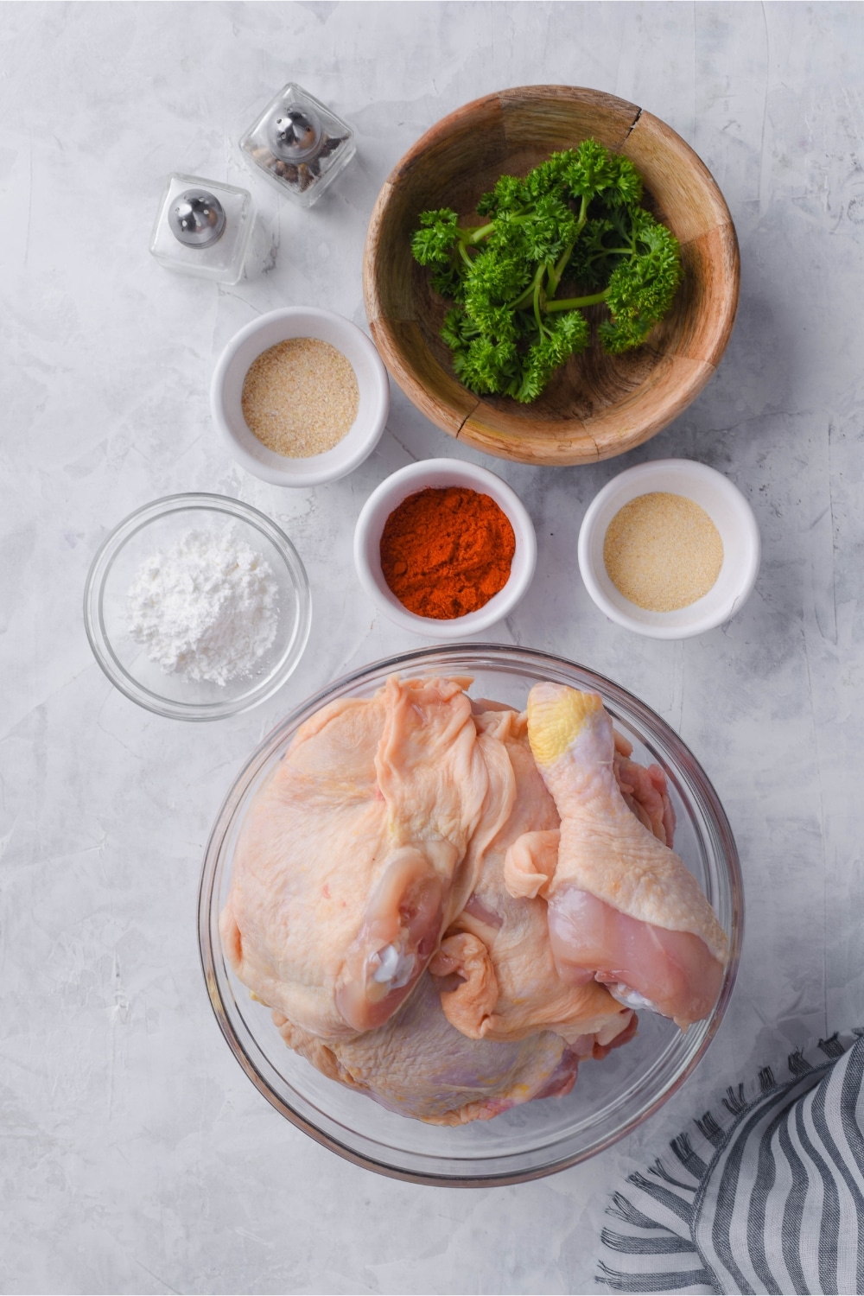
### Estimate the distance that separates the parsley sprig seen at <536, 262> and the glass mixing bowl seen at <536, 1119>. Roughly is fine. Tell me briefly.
Just about 348 mm.

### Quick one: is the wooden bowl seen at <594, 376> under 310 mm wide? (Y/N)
Y.

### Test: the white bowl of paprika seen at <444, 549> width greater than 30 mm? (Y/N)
Y.

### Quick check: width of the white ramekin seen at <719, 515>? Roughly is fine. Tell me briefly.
Close to 75 mm.

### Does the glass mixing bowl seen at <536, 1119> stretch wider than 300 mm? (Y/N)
N.

